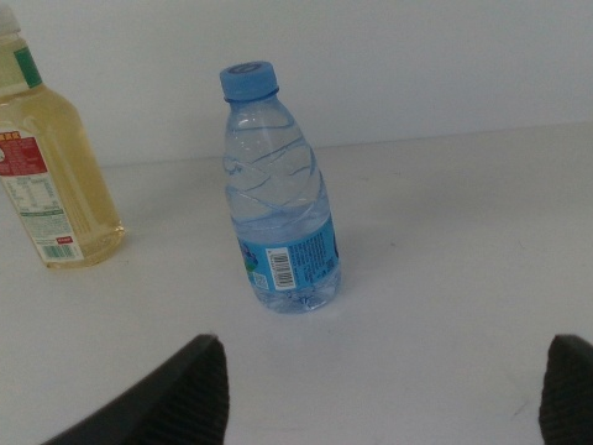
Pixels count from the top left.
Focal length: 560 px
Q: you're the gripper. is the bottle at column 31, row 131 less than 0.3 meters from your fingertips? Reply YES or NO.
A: NO
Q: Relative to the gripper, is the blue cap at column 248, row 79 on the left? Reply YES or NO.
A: YES
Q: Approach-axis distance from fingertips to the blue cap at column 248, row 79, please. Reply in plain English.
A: Depth-wise, along the approach, the blue cap at column 248, row 79 lies in front of the fingers by 0.221 meters.
